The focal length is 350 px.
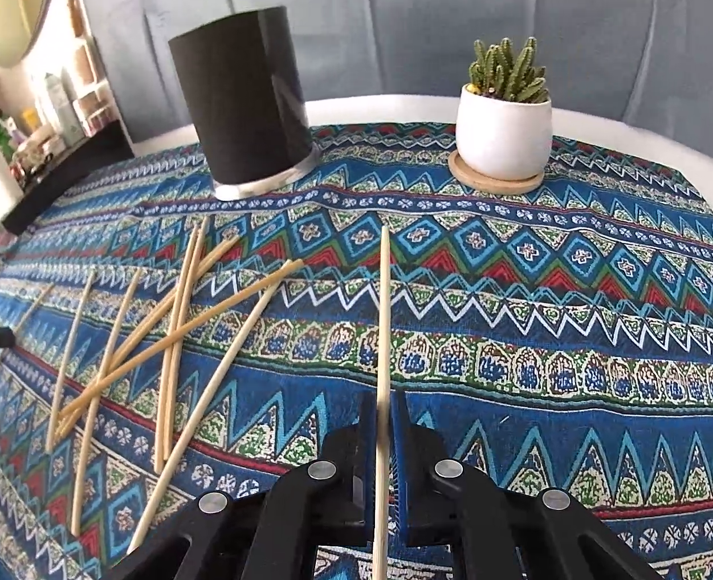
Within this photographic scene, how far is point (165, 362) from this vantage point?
0.580ft

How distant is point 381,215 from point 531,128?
129 millimetres

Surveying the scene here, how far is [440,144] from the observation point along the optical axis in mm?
321

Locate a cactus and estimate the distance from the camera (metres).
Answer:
[505,124], 0.212 metres

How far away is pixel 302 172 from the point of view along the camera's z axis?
31.0cm

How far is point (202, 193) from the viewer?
32.9 centimetres

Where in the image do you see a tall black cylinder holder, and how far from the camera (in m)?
(243,101), 0.246 m

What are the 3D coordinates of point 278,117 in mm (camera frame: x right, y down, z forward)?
(-67, -148, 270)

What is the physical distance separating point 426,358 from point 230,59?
25.6 cm

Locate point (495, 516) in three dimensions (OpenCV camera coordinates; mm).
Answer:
(28, 45, 56)

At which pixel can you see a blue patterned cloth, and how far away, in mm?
(604, 306), 163 mm

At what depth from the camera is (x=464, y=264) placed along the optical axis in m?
0.20

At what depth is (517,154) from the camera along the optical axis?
225 millimetres

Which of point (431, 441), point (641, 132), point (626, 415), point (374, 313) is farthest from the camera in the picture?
point (641, 132)

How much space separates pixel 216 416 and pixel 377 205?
0.589ft

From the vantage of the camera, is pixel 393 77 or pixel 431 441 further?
pixel 393 77

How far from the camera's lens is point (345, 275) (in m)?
0.21

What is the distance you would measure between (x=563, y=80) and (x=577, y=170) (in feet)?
0.59

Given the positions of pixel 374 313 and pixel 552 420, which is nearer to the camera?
pixel 552 420

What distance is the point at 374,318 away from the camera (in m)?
0.18
